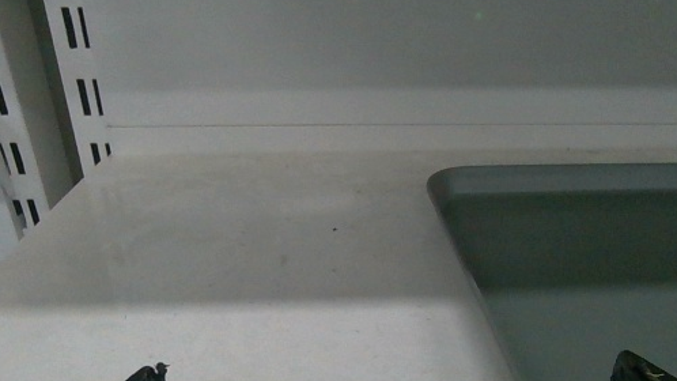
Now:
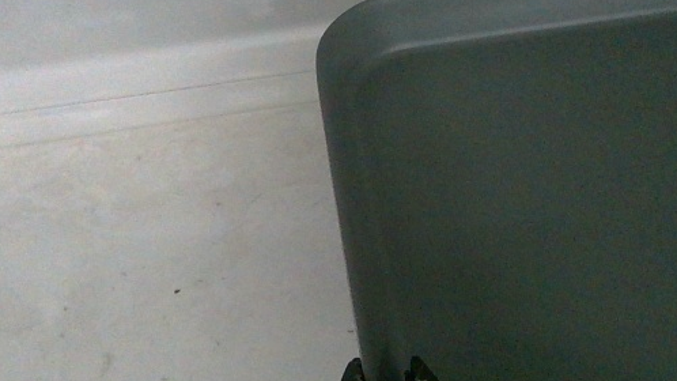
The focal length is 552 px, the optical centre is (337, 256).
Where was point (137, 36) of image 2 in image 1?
[307, 79]
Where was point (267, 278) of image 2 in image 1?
[406, 228]
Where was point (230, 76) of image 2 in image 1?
[364, 122]
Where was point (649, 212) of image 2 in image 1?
out of view
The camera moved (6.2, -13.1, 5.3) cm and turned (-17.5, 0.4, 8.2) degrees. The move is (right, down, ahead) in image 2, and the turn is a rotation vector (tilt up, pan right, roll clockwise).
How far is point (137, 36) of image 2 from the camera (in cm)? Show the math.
Match in image 1: (307, 79)
Lens distortion: small
Without the rotation = (307, 79) rotated by (17.5, -0.4, -8.2) degrees = (255, -126)
Parallax in y = -126 − 36 = -162 px
Pixels from centre = -126 − 256 = -382 px
Depth = (focal length × move down − pixels from centre × move ahead) ÷ parallax = (552 × (-13.1) − (-382) × 5.3) ÷ (-162) = (-7231.2 − (-2024.6)) ÷ (-162) = -5206.6 ÷ (-162) = 32.1 cm
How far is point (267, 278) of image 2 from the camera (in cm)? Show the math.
Match in image 1: (406, 228)
Lens distortion: small
Without the rotation = (406, 228) rotated by (17.5, -0.4, -8.2) degrees = (389, 41)
Parallax in y = 41 − 278 = -237 px
Pixels from centre = 41 − 256 = -215 px
Depth = (focal length × move down − pixels from centre × move ahead) ÷ parallax = (552 × (-13.1) − (-215) × 5.3) ÷ (-237) = (-7231.2 − (-1139.5)) ÷ (-237) = -6091.7 ÷ (-237) = 25.7 cm
